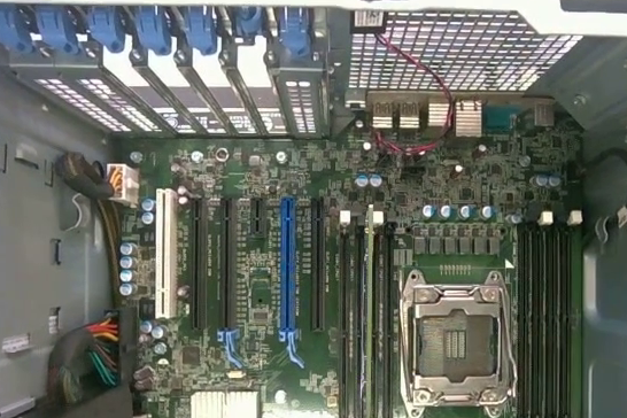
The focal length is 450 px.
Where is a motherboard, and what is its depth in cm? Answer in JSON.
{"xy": [318, 285], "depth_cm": 31.1}
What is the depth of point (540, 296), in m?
0.315
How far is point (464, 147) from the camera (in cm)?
31.6
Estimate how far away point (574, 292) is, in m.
0.318
